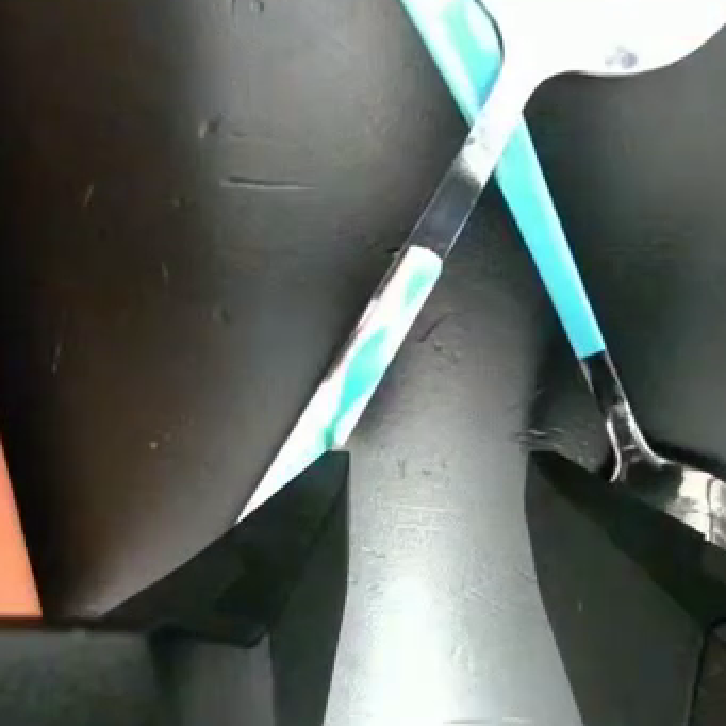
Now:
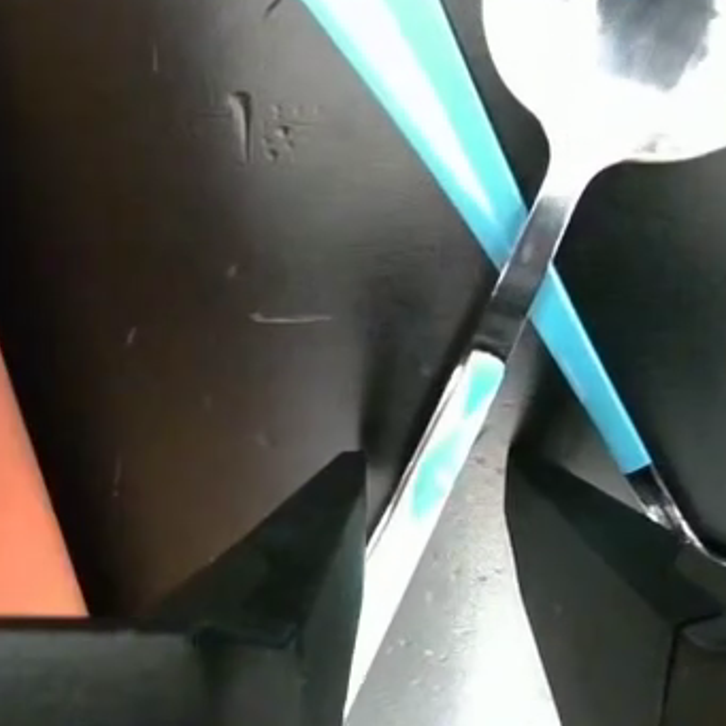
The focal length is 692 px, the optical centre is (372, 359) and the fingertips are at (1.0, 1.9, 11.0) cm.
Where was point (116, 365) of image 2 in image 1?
[68, 213]
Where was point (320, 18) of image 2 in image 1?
out of view
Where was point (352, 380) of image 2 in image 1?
[314, 254]
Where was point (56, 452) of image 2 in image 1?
out of view
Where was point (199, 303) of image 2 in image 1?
[164, 163]
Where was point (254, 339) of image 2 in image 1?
[219, 206]
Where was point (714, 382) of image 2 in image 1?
[670, 277]
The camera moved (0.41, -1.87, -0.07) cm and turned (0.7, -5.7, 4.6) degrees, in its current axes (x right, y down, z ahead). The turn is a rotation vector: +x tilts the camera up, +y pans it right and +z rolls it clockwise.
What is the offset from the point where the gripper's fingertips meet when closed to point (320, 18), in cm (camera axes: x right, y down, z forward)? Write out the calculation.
Same point in image 1: out of view, so can't triangulate
Estimated depth ≈ 9.3 cm
Right of the camera = (x − centre x) × depth / focal length = (320 − 372) × 9.3 / 692 = -0.7 cm
Down from the camera = (y − centre y) × depth / focal length = (18 − 359) × 9.3 / 692 = -4.6 cm
Offset = (right, down, depth) − fingertips = (-0.7, -4.6, 9.3) − (1.0, 1.9, 11.0) = (-1.7, -6.5, -1.7) cm
Would closing now pinch that exact spot? no
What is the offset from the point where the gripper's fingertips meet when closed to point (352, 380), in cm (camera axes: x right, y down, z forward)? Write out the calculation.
Same point in image 1: (314, 254)
Lens distortion: small
With the camera's turn undone = (314, 254) rotated by (-0.7, 5.7, -4.6) degrees = (375, 265)
Parallax in y = 265 − 380 = -115 px
Pixels from centre = 265 − 359 = -94 px
Depth = (focal length × move down − pixels from centre × move ahead) / parallax = (692 × (-1.87) − (-94) × (-0.07)) / (-115) = (-1294.04 − 6.58) / (-115) = -1300.62 / (-115) = 11.3 cm
Right of the camera = (x − centre x) × depth / focal length = (352 − 372) × 11.3 / 692 = -0.3 cm
Down from the camera = (y − centre y) × depth / focal length = (380 − 359) × 11.3 / 692 = 0.3 cm
Offset = (right, down, depth) − fingertips = (-0.3, 0.3, 11.3) − (1.0, 1.9, 11.0) = (-1.3, -1.6, 0.3) cm
Would closing now pinch that exact spot? maybe
